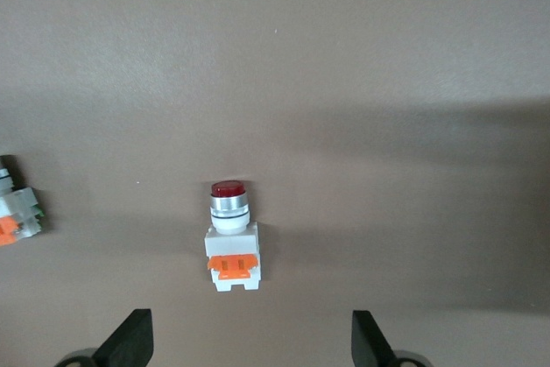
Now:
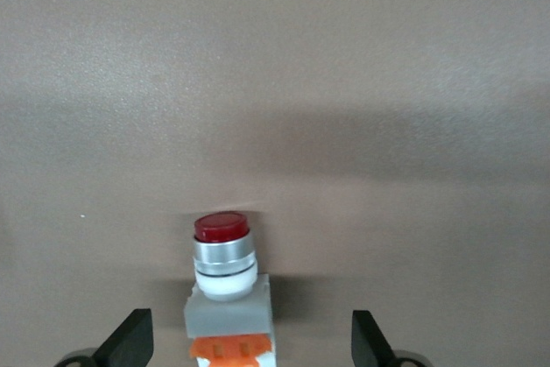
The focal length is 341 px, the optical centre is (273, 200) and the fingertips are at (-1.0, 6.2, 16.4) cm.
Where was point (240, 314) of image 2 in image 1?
[238, 242]
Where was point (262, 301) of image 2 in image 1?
[252, 234]
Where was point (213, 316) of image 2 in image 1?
[222, 243]
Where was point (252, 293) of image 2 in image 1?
[246, 230]
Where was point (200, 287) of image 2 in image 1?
[213, 225]
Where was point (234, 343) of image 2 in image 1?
[234, 260]
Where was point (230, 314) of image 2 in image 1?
[233, 241]
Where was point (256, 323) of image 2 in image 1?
[248, 247]
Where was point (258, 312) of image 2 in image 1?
[250, 240]
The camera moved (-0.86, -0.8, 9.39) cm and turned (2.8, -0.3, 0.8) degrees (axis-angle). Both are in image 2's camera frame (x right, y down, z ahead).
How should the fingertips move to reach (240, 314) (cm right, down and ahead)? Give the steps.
Same point in image 1: (238, 242)
Lens distortion: small
Corrected for the turn = (238, 242) rotated by (-2.8, 0.3, -0.8) degrees = (240, 259)
Shift in y = 259 − 314 = -55 px
Pixels from centre = 259 − 200 = 59 px
Depth = (focal length × move down − pixels from centre × move ahead) / shift = (341 × (-0.8) − 59 × 9.39) / (-55) = (-272.8 − 554.01) / (-55) = -826.81 / (-55) = 15.0 cm
Right of the camera = (x − centre x) × depth / focal length = (240 − 273) × 15.0 / 341 = -1.5 cm
Down from the camera = (y − centre y) × depth / focal length = (314 − 200) × 15.0 / 341 = 5.0 cm
Offset = (right, down, depth) − fingertips = (-1.5, 5.0, 15.0) − (-1.0, 6.2, 16.4) = (-0.5, -1.2, -1.4) cm
Is that point where the fingertips would close? maybe
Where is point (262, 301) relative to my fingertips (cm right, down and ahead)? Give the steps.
Same point in image 1: (252, 234)
Lens distortion: small
Corrected for the turn = (252, 234) rotated by (-2.8, 0.3, -0.8) degrees = (254, 251)
Shift in y = 251 − 301 = -50 px
Pixels from centre = 251 − 200 = 51 px
Depth = (focal length × move down − pixels from centre × move ahead) / shift = (341 × (-0.8) − 51 × 9.39) / (-50) = (-272.8 − 478.89) / (-50) = -751.69 / (-50) = 15.0 cm
Right of the camera = (x − centre x) × depth / focal length = (262 − 273) × 15.0 / 341 = -0.5 cm
Down from the camera = (y − centre y) × depth / focal length = (301 − 200) × 15.0 / 341 = 4.4 cm
Offset = (right, down, depth) − fingertips = (-0.5, 4.4, 15.0) − (-1.0, 6.2, 16.4) = (0.5, -1.8, -1.4) cm
Is that point where the fingertips would close? no
